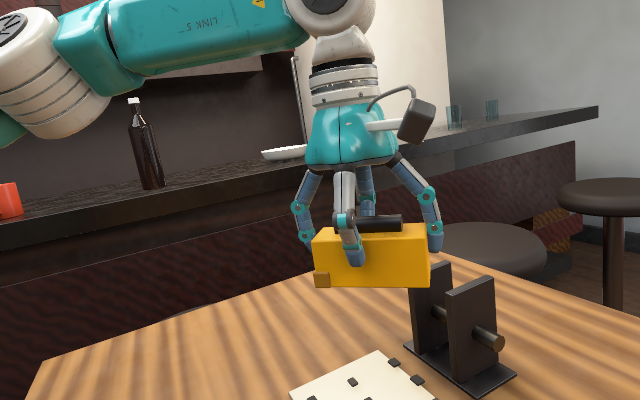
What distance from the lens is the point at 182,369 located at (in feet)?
1.806

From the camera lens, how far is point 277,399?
45.9 cm

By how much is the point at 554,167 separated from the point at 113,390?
218.9 centimetres

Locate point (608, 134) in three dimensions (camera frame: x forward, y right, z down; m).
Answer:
(2.478, 1.962, -0.445)

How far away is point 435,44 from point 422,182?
2.344m

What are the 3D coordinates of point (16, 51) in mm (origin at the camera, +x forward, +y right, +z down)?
(297, -247, -121)

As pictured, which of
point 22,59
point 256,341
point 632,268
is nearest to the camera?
point 22,59

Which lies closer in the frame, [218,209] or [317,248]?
[317,248]

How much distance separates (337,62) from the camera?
28.8 centimetres

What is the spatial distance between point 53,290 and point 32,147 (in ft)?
6.436

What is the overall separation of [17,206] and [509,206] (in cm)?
200.2

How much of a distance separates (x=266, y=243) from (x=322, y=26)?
108.0 centimetres

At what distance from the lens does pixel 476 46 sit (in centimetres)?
323.1

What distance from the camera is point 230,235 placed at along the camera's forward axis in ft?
4.068

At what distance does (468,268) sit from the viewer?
2.425 ft

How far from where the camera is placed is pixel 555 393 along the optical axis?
1.325 ft

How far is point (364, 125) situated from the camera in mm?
290

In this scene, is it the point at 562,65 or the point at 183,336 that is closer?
the point at 183,336

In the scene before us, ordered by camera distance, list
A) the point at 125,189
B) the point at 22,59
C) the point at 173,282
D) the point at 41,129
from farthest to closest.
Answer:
the point at 125,189 → the point at 173,282 → the point at 41,129 → the point at 22,59

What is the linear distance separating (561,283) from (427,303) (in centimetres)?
219.4

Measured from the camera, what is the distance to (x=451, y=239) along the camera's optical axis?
1130 mm

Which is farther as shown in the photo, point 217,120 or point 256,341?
point 217,120

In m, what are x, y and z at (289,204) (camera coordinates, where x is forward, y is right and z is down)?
(1.335, -0.112, 0.016)
